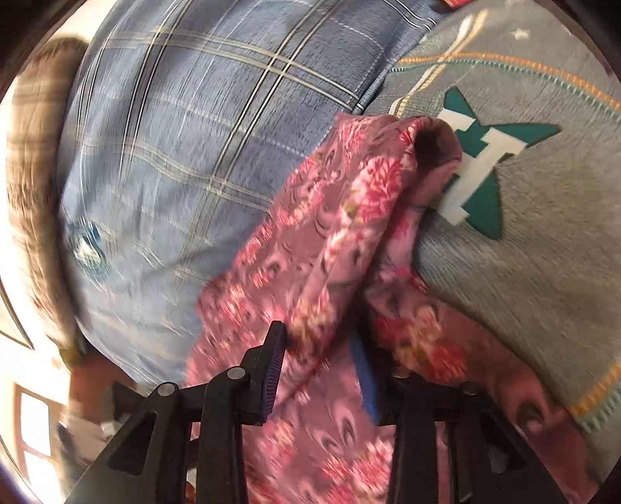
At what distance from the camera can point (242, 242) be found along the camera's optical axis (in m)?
0.308

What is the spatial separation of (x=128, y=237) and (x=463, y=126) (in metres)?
0.420

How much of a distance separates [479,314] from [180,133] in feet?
1.021

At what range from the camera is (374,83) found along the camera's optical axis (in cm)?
19.4

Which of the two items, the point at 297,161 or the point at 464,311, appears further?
the point at 297,161

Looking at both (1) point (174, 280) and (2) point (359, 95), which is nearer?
(2) point (359, 95)

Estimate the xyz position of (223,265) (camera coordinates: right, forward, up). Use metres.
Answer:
(-0.132, 0.330, -0.001)

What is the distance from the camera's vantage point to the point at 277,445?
0.154m

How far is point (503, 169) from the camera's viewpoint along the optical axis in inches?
2.85

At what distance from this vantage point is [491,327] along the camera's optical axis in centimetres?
7.0

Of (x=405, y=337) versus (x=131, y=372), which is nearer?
(x=405, y=337)

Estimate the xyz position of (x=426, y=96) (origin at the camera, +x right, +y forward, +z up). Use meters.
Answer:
(0.081, 0.126, 0.121)

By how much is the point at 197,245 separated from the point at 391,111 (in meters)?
0.287

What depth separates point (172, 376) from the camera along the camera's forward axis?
0.495 meters

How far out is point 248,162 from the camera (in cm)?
24.4

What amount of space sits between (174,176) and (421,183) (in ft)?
0.909

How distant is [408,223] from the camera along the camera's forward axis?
0.101 meters

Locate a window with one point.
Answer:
[35, 430]
